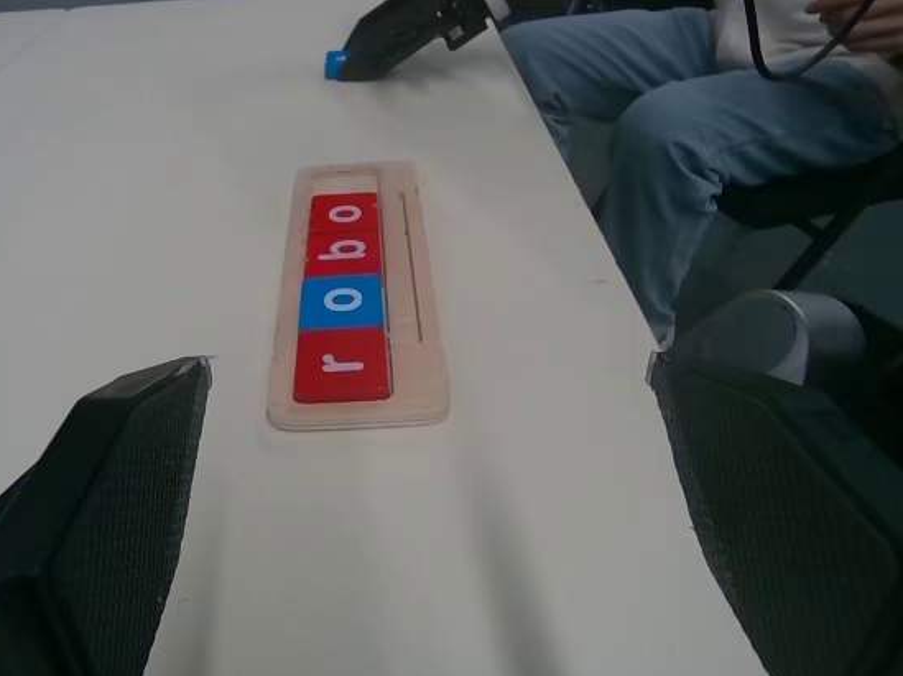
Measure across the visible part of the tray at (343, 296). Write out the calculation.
Physical span: about 5.8 cm
Endpoints: (279, 300), (435, 292)
Apparent span = sqrt((435 - 279)^2 + (300 - 292)^2) = 156 px
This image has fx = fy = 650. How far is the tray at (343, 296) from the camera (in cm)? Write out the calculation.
Depth = focal length * physical span / apparent span = 650 * 5.8 / 156 = 24.2 cm
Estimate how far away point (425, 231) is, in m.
0.28
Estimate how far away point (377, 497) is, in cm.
18.2
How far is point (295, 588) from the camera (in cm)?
16.3
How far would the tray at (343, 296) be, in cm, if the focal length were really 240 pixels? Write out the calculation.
Depth = focal length * physical span / apparent span = 240 * 5.8 / 156 = 8.9 cm
